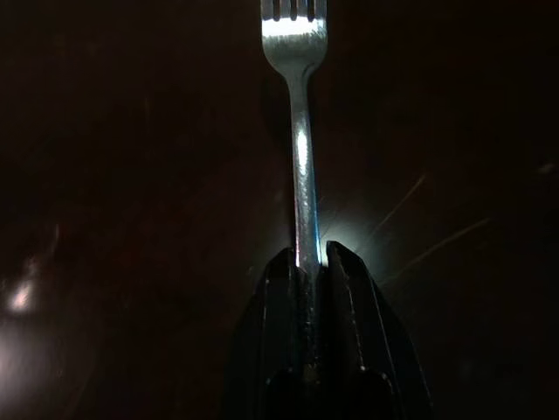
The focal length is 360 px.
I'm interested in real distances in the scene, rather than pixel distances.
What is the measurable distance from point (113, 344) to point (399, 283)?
9.2 cm

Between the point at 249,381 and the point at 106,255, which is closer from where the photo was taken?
the point at 249,381

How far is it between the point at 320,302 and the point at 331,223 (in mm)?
26

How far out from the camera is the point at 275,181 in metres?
0.119

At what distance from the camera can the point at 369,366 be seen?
0.217 ft

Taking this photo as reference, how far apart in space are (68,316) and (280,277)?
7.7cm

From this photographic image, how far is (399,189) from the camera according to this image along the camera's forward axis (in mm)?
125

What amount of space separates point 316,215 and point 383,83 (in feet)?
0.214

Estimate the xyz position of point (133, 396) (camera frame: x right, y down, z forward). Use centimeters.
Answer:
(-4.5, 5.6, 10.7)

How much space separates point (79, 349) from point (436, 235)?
12.2 cm

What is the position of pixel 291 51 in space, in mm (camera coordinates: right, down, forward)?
(3, -54, 121)

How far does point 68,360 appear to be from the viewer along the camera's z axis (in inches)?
4.44

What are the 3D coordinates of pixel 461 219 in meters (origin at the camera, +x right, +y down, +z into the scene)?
(0.061, 0.003, 0.120)

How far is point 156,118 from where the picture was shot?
148 millimetres

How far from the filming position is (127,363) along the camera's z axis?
111mm

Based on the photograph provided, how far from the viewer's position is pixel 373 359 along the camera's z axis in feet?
0.221

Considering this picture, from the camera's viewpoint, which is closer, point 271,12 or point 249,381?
point 249,381

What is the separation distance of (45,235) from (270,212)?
0.278ft

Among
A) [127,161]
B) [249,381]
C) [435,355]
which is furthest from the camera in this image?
[127,161]

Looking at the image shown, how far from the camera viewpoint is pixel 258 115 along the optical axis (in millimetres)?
134

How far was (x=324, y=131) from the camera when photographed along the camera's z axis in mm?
133

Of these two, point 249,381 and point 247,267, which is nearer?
point 249,381

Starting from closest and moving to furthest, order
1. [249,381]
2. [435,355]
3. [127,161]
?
[249,381] → [435,355] → [127,161]
